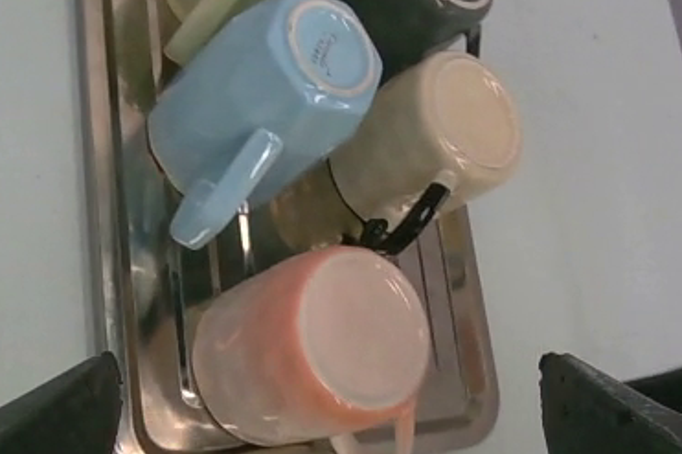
1. Length of the blue mug at (278, 89)?
I make the blue mug at (278, 89) about 12.5 cm.
2. Estimate the true distance between the metal tray at (155, 285) and the blue mug at (278, 89).
roughly 12.0 cm
3. Would the blue mug at (278, 89) make it through a 10 cm-wide passage?
yes
